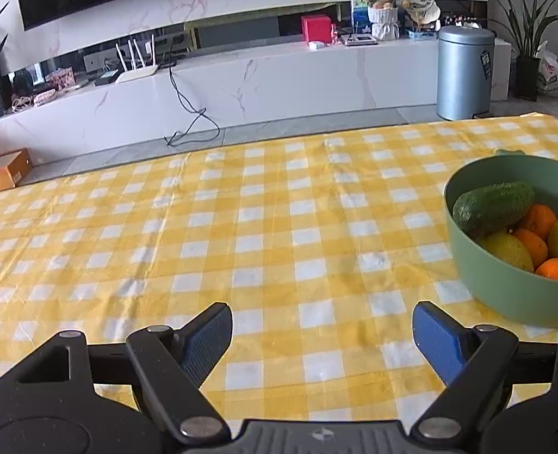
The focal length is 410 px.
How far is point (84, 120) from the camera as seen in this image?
1.764 meters

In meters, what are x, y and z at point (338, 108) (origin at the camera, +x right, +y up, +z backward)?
(0.269, 0.545, -1.806)

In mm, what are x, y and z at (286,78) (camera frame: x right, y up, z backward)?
(24, 655, -1721)

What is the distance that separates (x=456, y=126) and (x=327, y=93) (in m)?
1.220

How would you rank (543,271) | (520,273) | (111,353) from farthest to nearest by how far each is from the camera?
1. (543,271)
2. (520,273)
3. (111,353)

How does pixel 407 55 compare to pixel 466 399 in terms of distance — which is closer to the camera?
pixel 466 399

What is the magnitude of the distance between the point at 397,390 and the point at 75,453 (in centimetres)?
27.1

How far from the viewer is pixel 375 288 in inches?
14.38

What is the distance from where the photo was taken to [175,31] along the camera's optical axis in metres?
1.799

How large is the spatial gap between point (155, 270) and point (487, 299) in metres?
0.334

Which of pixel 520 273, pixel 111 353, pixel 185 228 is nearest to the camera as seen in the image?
pixel 111 353

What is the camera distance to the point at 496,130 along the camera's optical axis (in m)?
0.601

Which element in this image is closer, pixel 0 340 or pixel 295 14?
pixel 0 340

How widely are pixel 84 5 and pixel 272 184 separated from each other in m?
1.726

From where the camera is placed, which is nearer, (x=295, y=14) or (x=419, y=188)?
(x=419, y=188)

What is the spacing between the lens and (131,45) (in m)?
1.792

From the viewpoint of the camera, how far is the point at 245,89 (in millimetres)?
1739

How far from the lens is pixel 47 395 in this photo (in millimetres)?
64

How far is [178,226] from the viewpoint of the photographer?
0.494m

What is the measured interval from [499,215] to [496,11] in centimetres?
208.8

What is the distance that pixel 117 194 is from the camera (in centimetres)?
58.9

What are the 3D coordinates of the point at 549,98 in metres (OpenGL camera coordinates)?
(1.464, 0.702, -1.780)

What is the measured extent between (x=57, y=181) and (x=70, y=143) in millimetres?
1363
